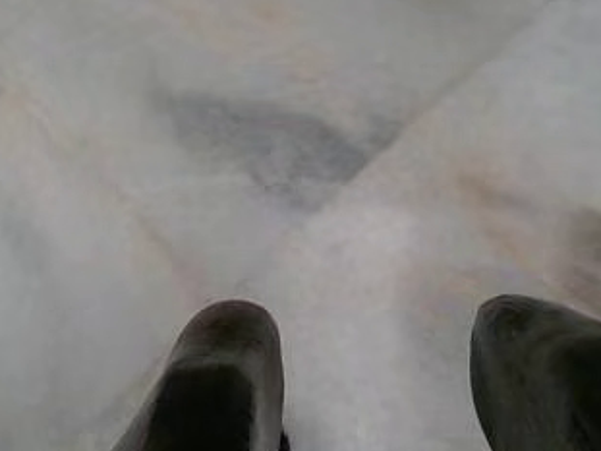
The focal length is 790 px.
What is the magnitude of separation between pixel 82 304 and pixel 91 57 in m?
0.223

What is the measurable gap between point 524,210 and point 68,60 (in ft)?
1.398

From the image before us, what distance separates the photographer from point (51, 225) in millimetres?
678

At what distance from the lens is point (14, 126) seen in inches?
27.43

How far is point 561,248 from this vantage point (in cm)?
67.9

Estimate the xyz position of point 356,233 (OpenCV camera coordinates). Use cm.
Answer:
(4.8, 0.8, 67.9)

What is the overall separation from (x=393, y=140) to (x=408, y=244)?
0.094 metres

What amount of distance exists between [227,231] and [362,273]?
0.122m

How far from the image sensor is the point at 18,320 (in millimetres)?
661

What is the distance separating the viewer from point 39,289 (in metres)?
0.667

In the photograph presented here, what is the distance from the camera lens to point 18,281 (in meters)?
0.668

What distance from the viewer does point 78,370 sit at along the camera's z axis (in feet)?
2.141

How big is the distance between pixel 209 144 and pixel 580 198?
329 millimetres

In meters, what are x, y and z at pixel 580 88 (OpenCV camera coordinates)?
(0.251, -0.122, 0.711)

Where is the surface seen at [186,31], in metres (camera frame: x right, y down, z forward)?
(-0.103, -0.173, 0.716)

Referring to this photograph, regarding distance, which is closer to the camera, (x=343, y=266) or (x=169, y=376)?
(x=169, y=376)

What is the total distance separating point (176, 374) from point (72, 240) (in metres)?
0.630

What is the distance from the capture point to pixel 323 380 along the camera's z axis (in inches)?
25.67

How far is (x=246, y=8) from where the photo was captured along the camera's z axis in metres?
0.722
